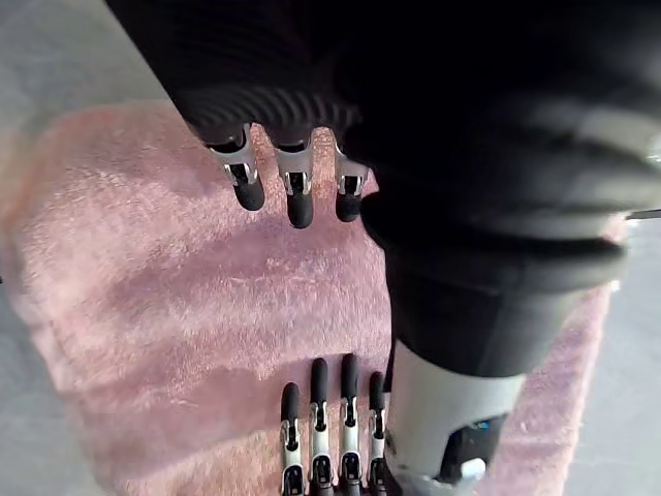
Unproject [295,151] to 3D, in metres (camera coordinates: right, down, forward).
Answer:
(-0.020, -0.048, 0.140)

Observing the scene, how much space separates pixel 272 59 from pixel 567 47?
52mm

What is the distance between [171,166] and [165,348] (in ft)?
0.447

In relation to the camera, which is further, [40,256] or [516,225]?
[40,256]

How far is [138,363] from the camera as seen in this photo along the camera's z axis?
0.241 meters

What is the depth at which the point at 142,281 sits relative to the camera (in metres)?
0.225

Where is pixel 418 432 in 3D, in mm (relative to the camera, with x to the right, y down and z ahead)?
(21, 47, 84)

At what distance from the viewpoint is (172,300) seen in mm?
228

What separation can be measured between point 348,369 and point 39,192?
23.9cm

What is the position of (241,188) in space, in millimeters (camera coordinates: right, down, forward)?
(-54, -38, 169)

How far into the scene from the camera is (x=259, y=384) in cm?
24.6

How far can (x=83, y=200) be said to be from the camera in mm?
209

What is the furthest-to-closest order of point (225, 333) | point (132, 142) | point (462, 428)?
point (225, 333)
point (132, 142)
point (462, 428)

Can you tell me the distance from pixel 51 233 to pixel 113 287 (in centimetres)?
5.1

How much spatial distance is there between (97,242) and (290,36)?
0.744 ft

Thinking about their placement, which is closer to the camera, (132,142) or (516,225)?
(516,225)

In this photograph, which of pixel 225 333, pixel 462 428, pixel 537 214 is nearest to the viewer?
pixel 537 214

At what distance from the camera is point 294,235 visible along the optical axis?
220mm

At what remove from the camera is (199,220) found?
0.217 metres

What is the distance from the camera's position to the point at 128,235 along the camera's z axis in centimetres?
21.8

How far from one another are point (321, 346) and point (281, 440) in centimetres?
7.8

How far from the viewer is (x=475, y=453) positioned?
0.254ft

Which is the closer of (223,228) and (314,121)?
(314,121)
